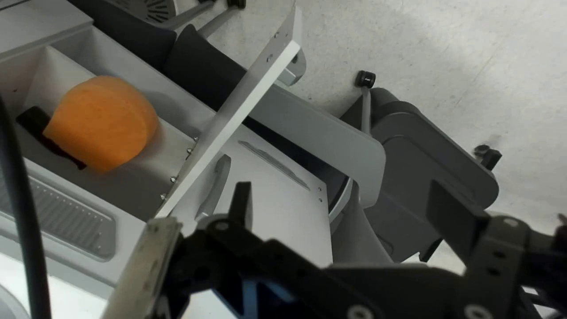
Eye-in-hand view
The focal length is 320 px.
Would you say pixel (257, 254) sits under 200 mm away from the camera?
Yes
Tell me: pixel (221, 48) or pixel (230, 249), which is nearer the camera? Reply in plain English.
Pixel (230, 249), by the look of it.
distance pixel (385, 130) and pixel (510, 283)
Roughly is fine. Reply in plain English.
Somewhere around 738 mm.
Please tell me the depth of pixel (385, 130) as seen from the camera. Roughly is fine. Reply in plain English.
Pixel (385, 130) sits about 782 mm away.
Out of pixel (510, 283) and pixel (238, 77), which is closer in? Reply in plain English.
It's pixel (510, 283).
